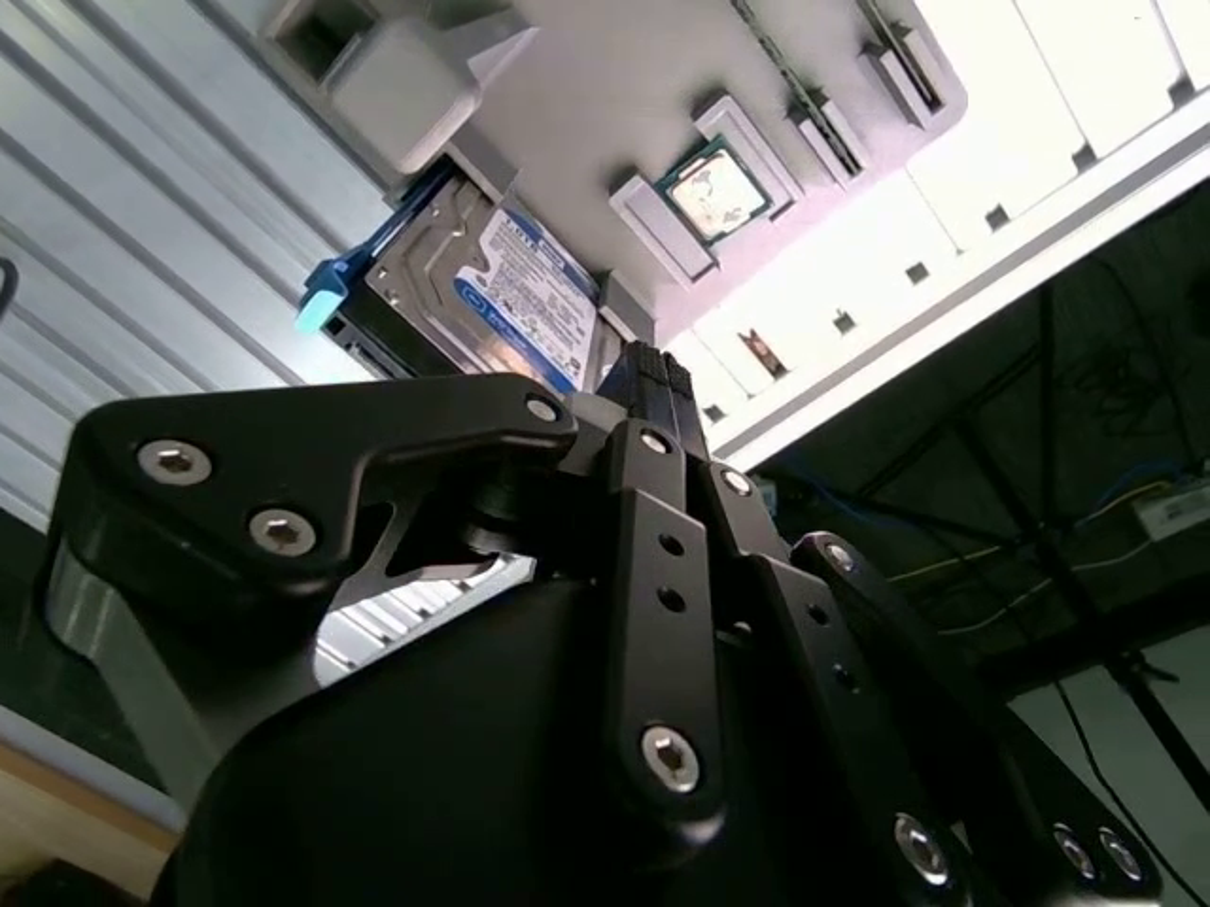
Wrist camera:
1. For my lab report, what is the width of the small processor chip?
about 3.2 cm
